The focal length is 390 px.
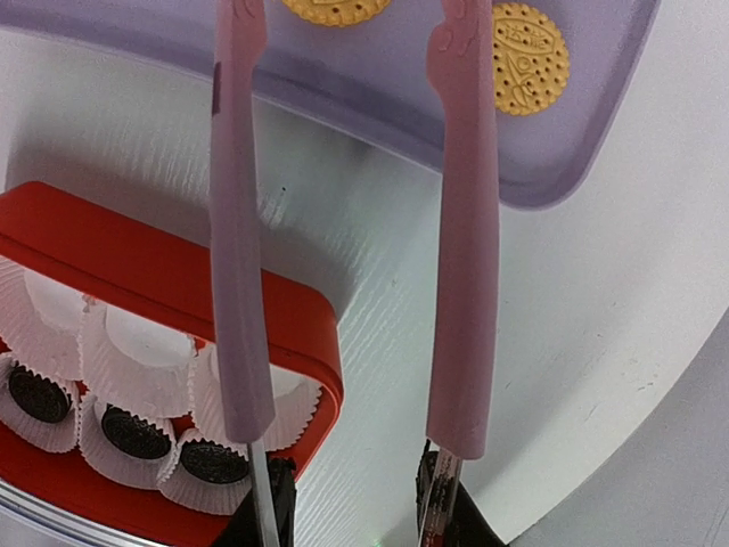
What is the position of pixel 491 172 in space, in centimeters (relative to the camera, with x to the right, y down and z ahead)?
(2.3, -1.8, 6.3)

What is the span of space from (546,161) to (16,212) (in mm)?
228

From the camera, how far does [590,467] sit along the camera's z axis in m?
0.30

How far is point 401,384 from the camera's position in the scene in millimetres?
216

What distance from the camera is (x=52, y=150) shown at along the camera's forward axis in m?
0.14

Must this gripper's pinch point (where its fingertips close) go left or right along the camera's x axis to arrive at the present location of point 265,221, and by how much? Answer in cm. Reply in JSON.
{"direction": "left", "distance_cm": 3.8}

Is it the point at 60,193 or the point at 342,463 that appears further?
the point at 342,463

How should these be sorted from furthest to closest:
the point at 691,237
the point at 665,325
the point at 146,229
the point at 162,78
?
the point at 665,325 > the point at 691,237 > the point at 146,229 > the point at 162,78

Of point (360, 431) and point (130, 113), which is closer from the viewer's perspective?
point (130, 113)

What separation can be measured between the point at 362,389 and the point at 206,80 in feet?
0.57

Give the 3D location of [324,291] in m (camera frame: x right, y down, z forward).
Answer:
(-0.015, 0.008, 0.184)

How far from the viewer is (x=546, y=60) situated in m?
0.13

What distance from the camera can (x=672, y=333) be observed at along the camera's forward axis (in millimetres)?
234

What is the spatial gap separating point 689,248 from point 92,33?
1.171 ft

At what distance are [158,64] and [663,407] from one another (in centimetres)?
45.0

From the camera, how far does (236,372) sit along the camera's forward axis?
0.199 ft

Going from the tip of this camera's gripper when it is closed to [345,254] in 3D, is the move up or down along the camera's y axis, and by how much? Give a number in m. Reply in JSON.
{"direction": "up", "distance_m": 0.061}

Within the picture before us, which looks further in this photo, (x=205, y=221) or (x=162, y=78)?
(x=205, y=221)

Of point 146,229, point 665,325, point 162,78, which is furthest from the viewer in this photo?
point 665,325

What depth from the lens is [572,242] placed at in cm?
18.6

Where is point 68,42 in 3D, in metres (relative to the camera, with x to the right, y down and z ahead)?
(-0.118, -0.095, 0.110)

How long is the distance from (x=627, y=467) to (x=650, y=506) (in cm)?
5.2

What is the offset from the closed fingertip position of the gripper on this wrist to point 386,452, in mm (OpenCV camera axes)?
(21, 68, 151)

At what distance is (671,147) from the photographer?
0.17m

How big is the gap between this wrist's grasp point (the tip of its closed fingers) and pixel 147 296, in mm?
87

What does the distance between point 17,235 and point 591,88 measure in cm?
24.7

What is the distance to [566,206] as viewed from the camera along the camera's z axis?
0.18m
